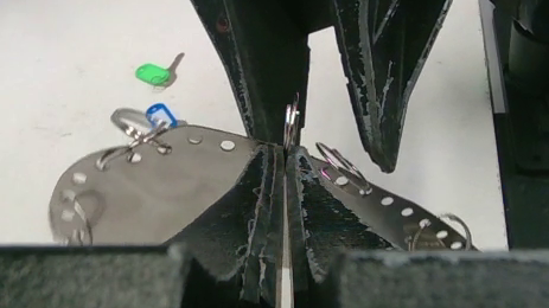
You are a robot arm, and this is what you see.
How far left or right should I steer the arm to line up with the green tag? [centimeters] Use a full sentence.
Answer:
The sideways correction needed to align the end effector with the green tag is 15.2 cm left.
Would the gripper still be short of the green tag after advancing 50 cm in the direction it points? (Y/N)
Answer:
N.
